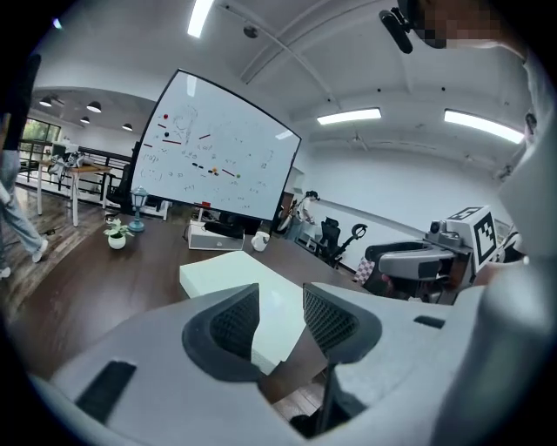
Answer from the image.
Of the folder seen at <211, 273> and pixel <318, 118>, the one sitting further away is pixel <318, 118>.
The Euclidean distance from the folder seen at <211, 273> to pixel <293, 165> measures three hundred eighty-seven centimetres.
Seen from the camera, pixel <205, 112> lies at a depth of sixty-eight centimetres.
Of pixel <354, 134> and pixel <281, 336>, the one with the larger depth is pixel <354, 134>.
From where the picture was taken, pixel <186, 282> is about twenty-seven centimetres away.
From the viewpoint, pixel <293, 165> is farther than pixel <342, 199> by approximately fifty centimetres.
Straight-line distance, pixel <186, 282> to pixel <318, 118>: three hundred nine centimetres.
